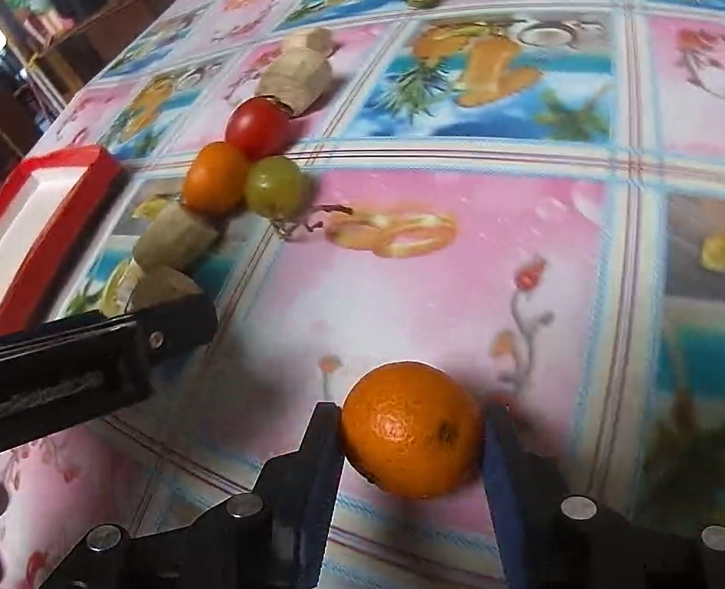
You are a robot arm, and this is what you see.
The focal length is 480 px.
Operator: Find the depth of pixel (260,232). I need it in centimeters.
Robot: ~20.4 cm
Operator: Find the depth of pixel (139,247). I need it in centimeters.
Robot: ~19.7 cm
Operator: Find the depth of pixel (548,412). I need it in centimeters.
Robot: ~12.1 cm
